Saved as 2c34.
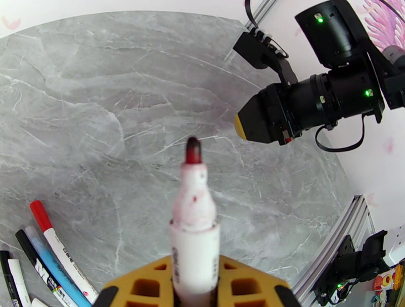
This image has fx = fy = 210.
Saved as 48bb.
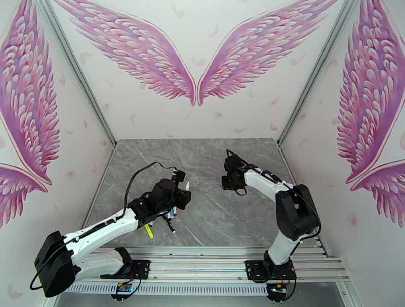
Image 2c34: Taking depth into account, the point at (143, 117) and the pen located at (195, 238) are 28.3 cm apart.
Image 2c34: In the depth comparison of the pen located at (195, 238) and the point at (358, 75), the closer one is the pen located at (195, 238).
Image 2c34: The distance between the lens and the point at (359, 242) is 42.6 cm.
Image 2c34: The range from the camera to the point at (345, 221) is 42.8 cm.
